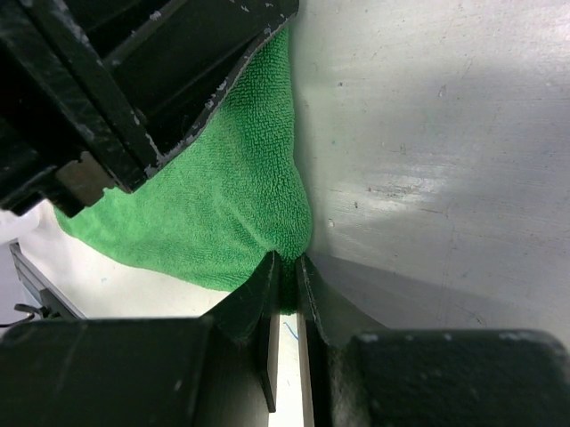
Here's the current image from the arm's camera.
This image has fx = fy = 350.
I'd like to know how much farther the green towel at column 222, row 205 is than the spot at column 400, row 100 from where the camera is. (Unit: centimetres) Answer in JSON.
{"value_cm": 5.3}

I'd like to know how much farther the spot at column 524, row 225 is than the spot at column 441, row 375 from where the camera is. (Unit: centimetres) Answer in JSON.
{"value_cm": 6.2}

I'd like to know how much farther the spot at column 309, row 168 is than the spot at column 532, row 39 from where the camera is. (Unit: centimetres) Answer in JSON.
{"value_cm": 5.4}

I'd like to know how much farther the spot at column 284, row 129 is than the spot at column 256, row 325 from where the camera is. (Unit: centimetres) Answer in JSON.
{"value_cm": 5.8}

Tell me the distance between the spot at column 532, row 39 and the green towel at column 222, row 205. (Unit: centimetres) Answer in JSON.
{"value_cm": 12.4}

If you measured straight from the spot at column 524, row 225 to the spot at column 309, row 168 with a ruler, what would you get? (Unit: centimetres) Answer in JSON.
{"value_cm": 7.4}

